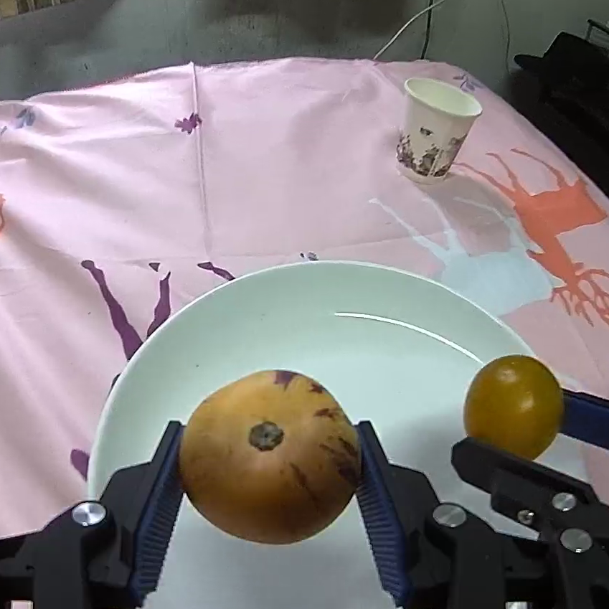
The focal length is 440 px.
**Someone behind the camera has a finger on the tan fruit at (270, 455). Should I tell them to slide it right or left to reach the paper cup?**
Right.

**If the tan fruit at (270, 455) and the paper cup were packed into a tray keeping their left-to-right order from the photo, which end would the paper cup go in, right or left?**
Right.

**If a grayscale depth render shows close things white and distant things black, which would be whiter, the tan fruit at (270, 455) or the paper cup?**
The tan fruit.

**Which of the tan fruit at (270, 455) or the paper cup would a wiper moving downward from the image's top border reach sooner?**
The paper cup.

